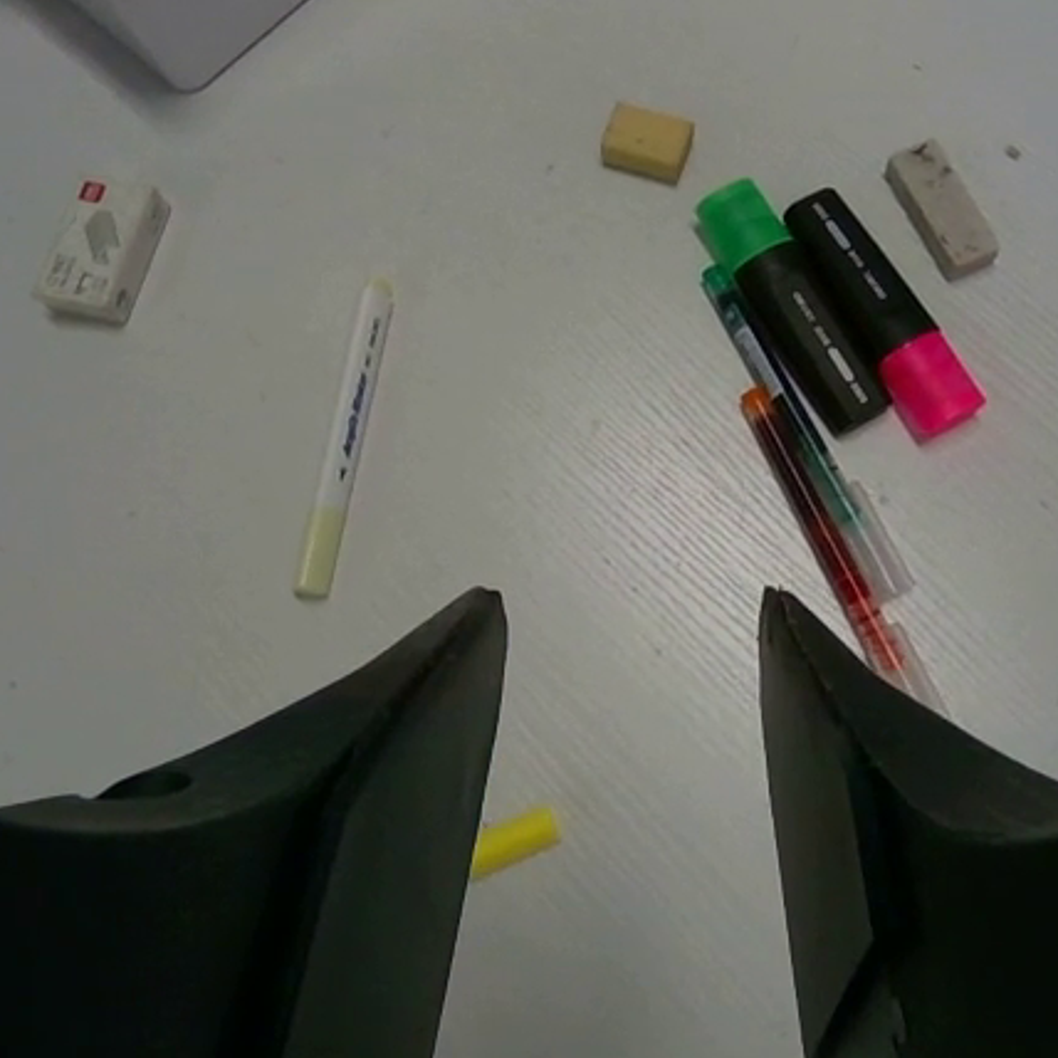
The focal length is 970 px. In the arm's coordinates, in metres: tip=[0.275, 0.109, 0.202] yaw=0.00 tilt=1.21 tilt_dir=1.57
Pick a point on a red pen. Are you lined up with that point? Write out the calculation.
Red pen: pixel (824, 527)
Going straight down, the gripper lands at: (654, 732)
Offset right in the picture: about 0.059 m
Offset up in the picture: about 0.069 m
Picture right, in the arm's axes = (cos(yaw), sin(yaw)) = (cos(0.00), sin(0.00)) = (1.000, 0.000)
Picture up, in the arm's axes = (-sin(yaw), cos(yaw)) = (0.000, 1.000)
Move = offset right * picture right + offset up * picture up = 0.059 * (1.000, 0.000) + 0.069 * (0.000, 1.000) = (0.059, 0.069) m
New position = tip + move = (0.275, 0.109) + (0.059, 0.069) = (0.334, 0.178) m
Distance to move = sqrt(0.059^2 + 0.069^2) = 0.091 m
Lined up (within 0.02 m)? 0.091 >= 0.02, so no
